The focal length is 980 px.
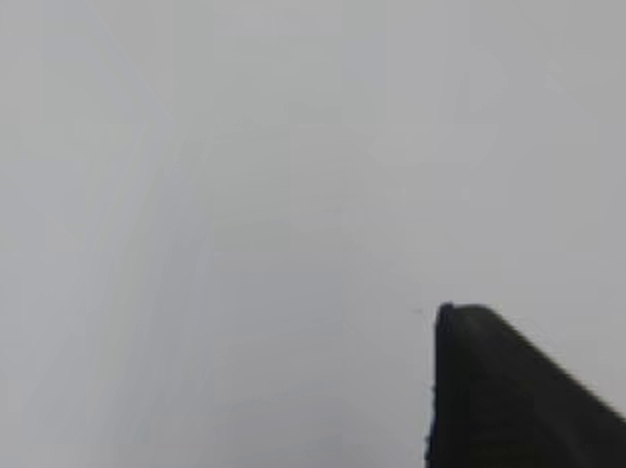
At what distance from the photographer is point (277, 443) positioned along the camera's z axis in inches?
13.75

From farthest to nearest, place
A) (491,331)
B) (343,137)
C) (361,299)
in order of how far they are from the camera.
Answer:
1. (343,137)
2. (361,299)
3. (491,331)

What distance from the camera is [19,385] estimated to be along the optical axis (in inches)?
13.45

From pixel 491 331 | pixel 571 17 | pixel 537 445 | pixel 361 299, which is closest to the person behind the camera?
pixel 537 445

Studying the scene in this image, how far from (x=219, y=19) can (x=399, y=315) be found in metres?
0.169

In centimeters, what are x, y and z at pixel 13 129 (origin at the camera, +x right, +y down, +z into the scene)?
(-12.6, -4.4, 40.1)

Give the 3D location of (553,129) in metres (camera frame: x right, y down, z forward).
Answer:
(0.108, -0.048, 0.457)

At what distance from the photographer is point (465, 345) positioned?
0.359 feet

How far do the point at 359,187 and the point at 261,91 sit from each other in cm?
6.4

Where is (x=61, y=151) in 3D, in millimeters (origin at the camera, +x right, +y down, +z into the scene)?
(-105, -34, 400)

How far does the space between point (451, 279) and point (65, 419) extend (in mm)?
161

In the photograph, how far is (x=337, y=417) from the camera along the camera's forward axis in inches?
14.13

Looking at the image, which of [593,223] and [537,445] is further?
[593,223]

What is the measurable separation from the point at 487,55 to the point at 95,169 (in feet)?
0.651

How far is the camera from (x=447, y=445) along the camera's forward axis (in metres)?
0.118

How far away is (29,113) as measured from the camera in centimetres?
40.7

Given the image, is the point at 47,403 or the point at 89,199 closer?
the point at 47,403

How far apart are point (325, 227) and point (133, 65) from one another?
11.6 centimetres

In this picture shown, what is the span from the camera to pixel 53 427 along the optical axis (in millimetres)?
336

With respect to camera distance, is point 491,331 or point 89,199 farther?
point 89,199

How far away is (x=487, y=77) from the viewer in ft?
1.534

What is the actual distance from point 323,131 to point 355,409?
0.424ft

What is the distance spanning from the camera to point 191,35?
44.9cm
